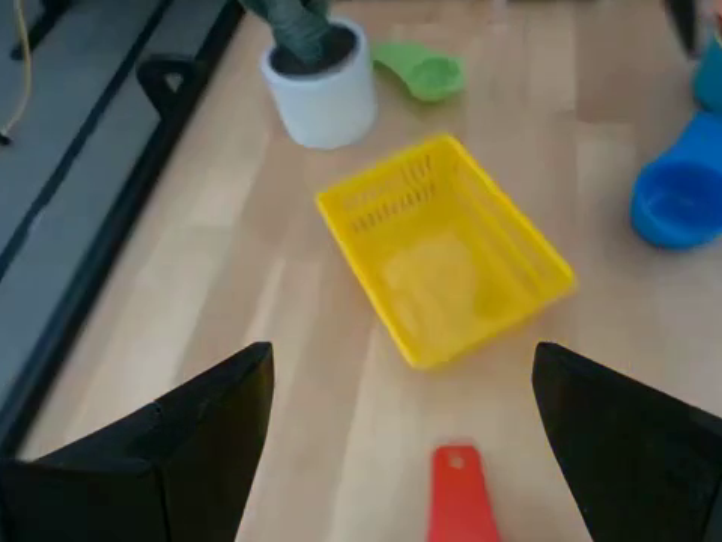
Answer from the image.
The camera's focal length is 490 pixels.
What's the camera depth reading for the green cup at (418, 71), in cm? Leave out the unit.
Answer: 47.0
If I'm looking through this camera, how far away is the spot at pixel (48, 23), in cm? Leave out the unit.
Answer: 256.9
I'm trying to tell which is farther from the camera, the spot at pixel (348, 350) or the spot at pixel (3, 118).
Answer: spot at pixel (3, 118)
how far away is the spot at pixel (533, 185) from the camera in this shot
[cm] Leave out the unit.
Answer: 40.0
Of the spot at pixel (397, 324) and the spot at pixel (337, 136), is the latter farther from the camera?
Answer: Yep.
